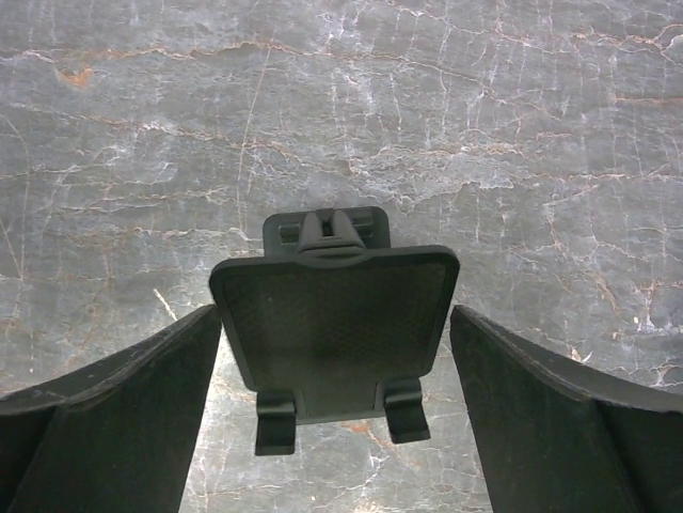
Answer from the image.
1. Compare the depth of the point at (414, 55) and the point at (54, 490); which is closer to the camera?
The point at (54, 490).
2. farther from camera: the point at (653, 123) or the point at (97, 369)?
The point at (653, 123).
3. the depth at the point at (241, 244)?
9.3 inches.
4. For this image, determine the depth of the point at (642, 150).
9.8 inches.
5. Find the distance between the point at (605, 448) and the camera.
2.5 inches.
